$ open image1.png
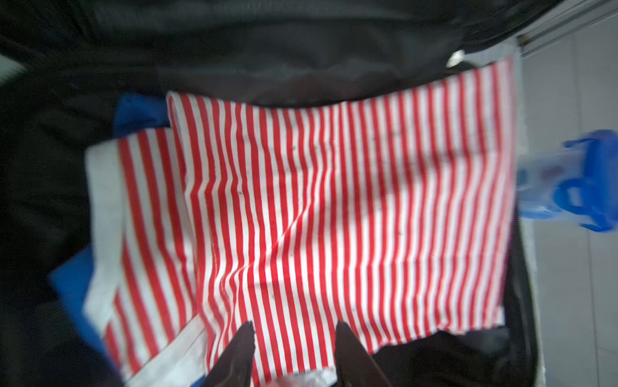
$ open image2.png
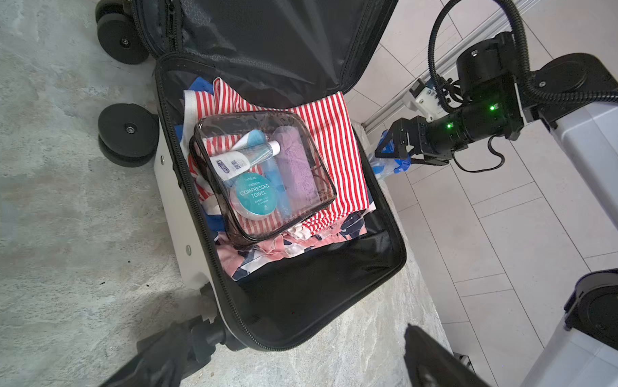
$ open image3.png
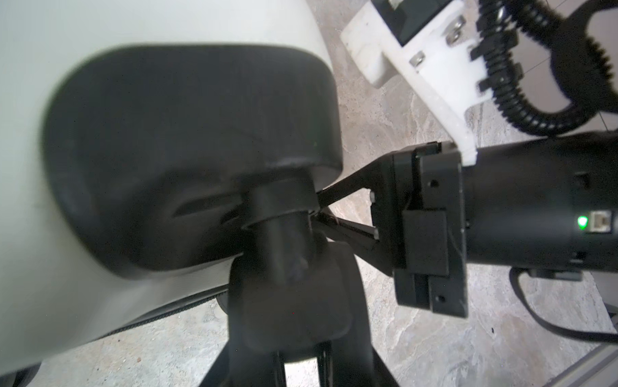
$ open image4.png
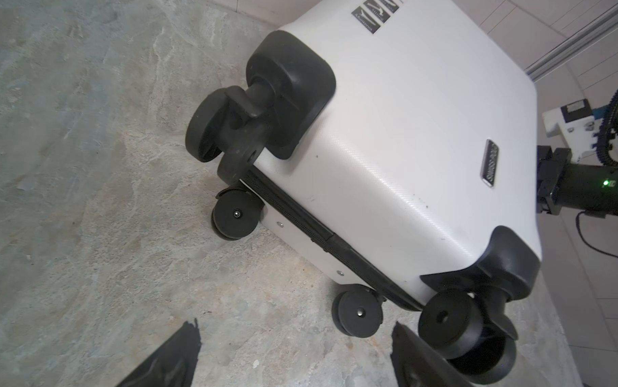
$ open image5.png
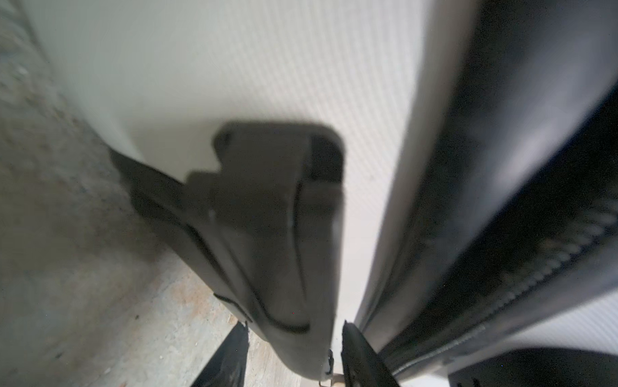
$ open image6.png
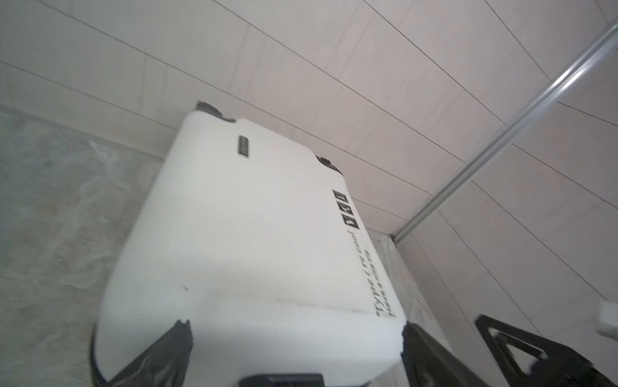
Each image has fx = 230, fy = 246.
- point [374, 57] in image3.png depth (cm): 10.8
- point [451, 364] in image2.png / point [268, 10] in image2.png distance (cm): 42.1
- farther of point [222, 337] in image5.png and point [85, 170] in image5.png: point [222, 337] in image5.png
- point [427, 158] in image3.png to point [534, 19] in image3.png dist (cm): 6.2
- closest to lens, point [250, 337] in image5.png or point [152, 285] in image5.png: point [152, 285] in image5.png
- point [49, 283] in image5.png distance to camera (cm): 5.8
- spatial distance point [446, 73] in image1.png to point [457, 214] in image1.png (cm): 10.9
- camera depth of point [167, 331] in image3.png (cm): 20.8
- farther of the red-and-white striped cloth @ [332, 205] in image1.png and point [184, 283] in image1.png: red-and-white striped cloth @ [332, 205] in image1.png
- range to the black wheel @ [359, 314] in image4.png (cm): 31.0
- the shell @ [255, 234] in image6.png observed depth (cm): 21.5
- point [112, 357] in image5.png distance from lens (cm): 7.7
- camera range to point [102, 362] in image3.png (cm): 18.9
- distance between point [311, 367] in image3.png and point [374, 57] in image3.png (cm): 11.7
